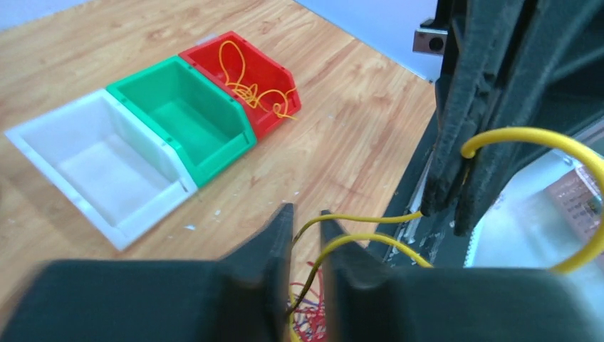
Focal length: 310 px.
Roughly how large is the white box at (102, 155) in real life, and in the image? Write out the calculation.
Actual size ≈ 18.8 cm
Edges: (56, 109), (163, 217)
Apparent size = √((163 - 56)² + (217 - 109)²) = 152 px
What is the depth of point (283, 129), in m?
0.559
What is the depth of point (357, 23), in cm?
84.5
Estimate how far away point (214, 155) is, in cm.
43.8
